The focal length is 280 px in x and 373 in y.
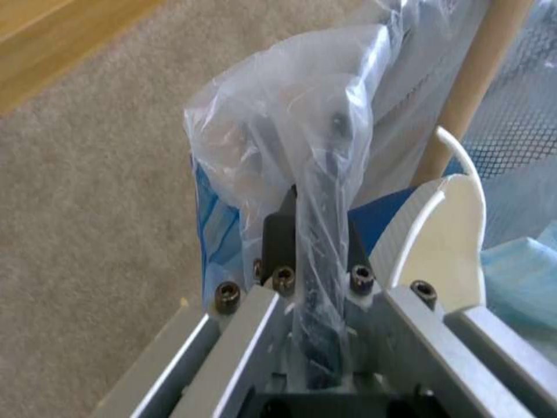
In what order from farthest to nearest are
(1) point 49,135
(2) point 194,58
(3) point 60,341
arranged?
(2) point 194,58, (1) point 49,135, (3) point 60,341

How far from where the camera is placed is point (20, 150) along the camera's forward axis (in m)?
0.397

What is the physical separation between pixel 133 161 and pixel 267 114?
0.386m

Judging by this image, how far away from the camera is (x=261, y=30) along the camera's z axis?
546mm

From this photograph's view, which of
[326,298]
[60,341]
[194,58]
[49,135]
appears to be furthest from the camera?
[194,58]

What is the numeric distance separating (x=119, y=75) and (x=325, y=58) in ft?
1.527

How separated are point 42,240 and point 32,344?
0.101 meters

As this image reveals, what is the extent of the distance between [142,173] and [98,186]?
2.47 inches

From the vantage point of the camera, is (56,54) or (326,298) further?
(56,54)

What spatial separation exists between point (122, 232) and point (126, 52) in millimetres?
245

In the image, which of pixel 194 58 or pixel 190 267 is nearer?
pixel 190 267

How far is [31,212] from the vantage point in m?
0.384

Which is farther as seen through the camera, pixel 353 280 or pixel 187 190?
pixel 187 190

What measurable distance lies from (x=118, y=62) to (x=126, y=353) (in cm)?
35.5

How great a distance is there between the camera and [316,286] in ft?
0.324

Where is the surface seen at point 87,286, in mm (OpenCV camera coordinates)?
(-262, 78, 385)

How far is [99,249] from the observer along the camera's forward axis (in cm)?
40.1

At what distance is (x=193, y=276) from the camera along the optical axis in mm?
437

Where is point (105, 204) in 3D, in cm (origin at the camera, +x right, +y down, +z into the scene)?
(-25.7, -0.7, 41.8)

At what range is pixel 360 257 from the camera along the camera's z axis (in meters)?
0.111

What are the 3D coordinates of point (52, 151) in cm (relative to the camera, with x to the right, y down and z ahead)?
(-33.1, -6.5, 41.1)

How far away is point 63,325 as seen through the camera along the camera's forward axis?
36.6cm

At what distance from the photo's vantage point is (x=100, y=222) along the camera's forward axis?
411 millimetres
